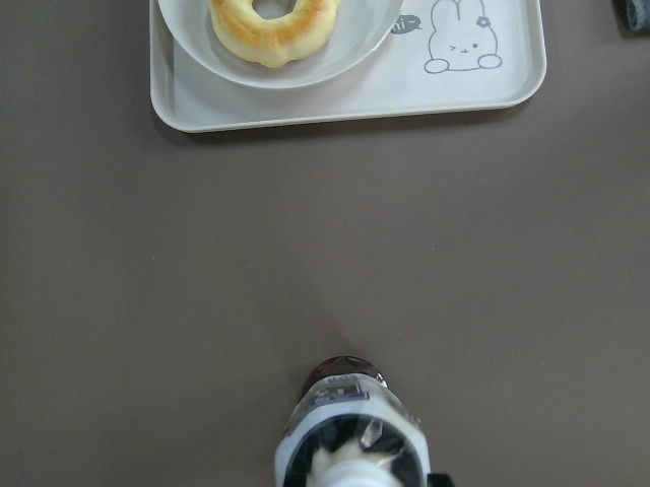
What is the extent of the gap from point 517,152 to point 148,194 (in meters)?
0.292

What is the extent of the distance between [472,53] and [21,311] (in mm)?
413

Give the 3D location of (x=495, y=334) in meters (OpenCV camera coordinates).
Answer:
(0.125, 0.069, 0.348)

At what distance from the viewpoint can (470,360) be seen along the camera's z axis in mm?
347

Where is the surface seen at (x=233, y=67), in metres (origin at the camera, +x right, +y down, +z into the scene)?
(-0.075, -0.140, 0.376)

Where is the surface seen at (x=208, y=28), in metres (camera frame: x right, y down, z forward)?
(-0.096, -0.174, 0.383)

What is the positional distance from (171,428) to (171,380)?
3.5 centimetres

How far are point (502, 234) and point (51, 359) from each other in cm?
36.3

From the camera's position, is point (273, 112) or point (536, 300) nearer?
point (536, 300)

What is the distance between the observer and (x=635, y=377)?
1.111 ft

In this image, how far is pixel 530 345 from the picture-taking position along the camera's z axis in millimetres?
346

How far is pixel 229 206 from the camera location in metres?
0.372

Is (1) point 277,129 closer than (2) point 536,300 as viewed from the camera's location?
No

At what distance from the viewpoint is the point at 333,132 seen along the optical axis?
0.373 m

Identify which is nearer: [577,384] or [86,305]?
[577,384]

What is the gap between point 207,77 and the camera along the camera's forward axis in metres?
0.382

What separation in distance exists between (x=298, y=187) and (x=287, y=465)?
218mm

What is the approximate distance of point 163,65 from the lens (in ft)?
1.259

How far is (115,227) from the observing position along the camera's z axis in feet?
1.234

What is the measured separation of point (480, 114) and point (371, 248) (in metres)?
0.136

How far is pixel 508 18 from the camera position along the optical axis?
1.219ft
